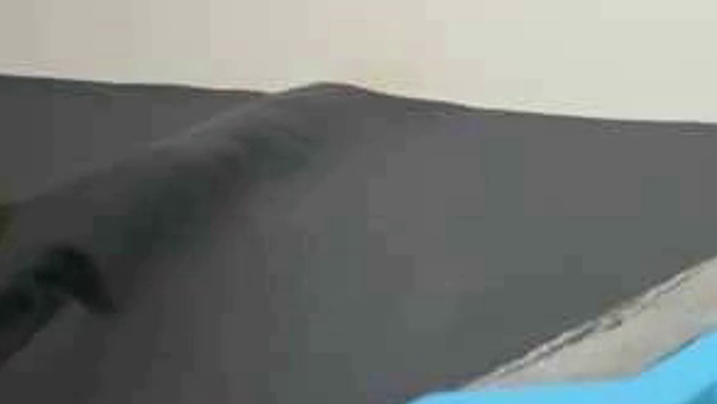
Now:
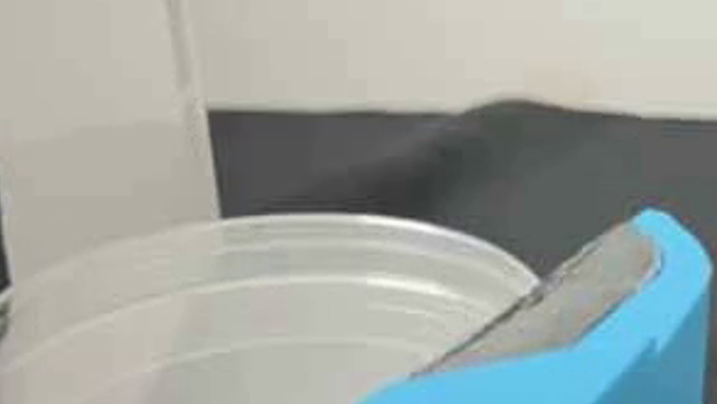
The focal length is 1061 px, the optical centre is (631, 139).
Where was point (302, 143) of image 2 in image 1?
[91, 120]
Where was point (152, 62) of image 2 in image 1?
out of view
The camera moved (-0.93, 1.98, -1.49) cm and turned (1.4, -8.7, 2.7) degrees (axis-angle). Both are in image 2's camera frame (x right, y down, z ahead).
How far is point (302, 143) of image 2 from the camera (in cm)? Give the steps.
Match in image 1: (91, 120)
Lens distortion: too large to triangulate
Estimated depth ≈ 88.7 cm
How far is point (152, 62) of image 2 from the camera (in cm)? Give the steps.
Match in image 1: out of view, so can't triangulate
Estimated depth ≈ 59.1 cm
